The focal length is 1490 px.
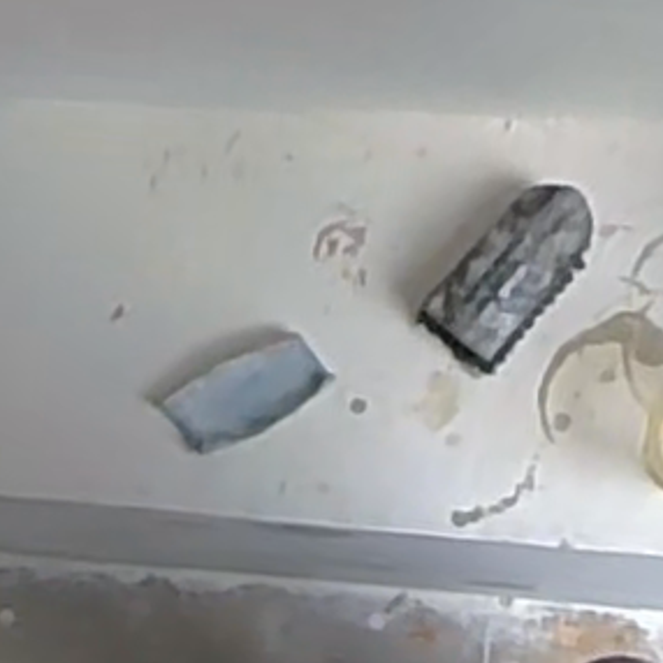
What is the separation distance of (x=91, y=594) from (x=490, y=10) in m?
0.791

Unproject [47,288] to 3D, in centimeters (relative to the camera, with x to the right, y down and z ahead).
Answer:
(-19.2, -2.9, 100.7)

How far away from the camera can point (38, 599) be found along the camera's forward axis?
4.945ft

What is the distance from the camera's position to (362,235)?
994 mm

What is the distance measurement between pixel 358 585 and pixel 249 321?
0.599 metres

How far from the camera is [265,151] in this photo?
3.305 ft

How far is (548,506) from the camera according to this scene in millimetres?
949

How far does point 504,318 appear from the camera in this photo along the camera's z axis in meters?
0.934

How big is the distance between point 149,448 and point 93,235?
0.153 metres

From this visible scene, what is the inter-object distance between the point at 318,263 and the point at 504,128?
5.87 inches

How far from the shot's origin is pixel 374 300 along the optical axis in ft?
3.230

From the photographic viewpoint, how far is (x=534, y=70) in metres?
0.981

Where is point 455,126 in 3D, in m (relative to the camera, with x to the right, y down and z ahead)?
(0.081, -0.133, 1.000)

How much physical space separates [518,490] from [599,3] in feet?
1.012

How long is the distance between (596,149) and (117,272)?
0.325 metres

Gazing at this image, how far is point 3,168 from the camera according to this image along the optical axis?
101.7cm

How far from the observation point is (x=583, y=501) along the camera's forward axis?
3.117 ft

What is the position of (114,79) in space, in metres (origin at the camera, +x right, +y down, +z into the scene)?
(-0.144, -0.166, 1.005)
